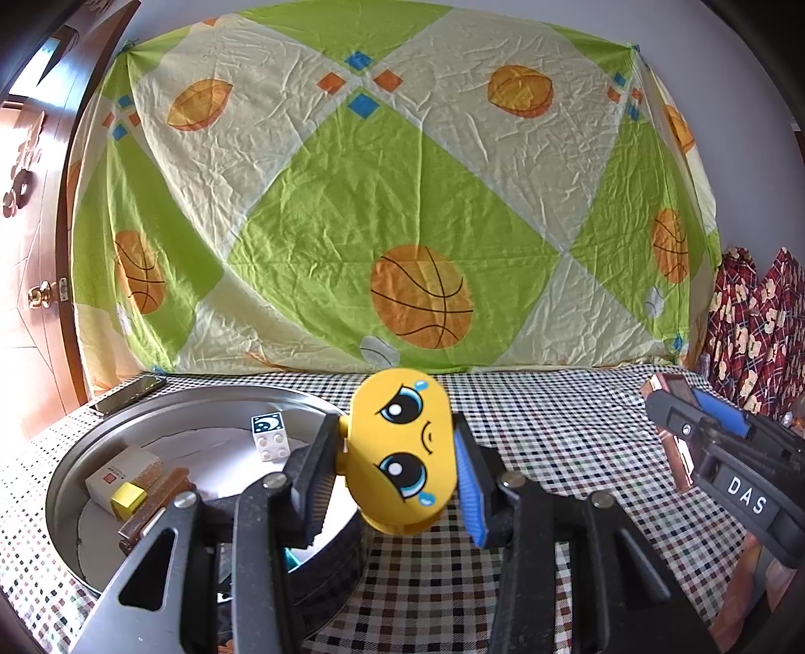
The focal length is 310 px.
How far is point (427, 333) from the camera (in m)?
0.468
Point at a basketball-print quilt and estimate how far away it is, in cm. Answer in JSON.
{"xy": [345, 184], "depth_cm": 39.7}
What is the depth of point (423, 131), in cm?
37.9
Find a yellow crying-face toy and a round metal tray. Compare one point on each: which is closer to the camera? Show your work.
Yellow crying-face toy: at (398, 460), depth ~ 10.0 cm
Round metal tray: at (199, 430), depth ~ 28.4 cm
Depths: 10.0 < 28.4
Answer: yellow crying-face toy
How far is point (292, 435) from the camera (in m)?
0.303
